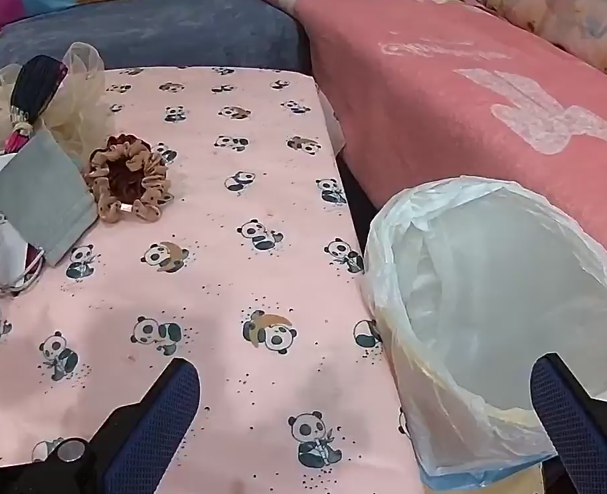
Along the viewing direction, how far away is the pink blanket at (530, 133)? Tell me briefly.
Looks like 429 millimetres.
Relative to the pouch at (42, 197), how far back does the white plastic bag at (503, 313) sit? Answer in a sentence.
The white plastic bag at (503, 313) sits 152 millimetres further back.
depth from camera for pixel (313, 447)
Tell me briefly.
214 millimetres or so.
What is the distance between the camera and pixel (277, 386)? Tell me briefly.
About 241 millimetres.
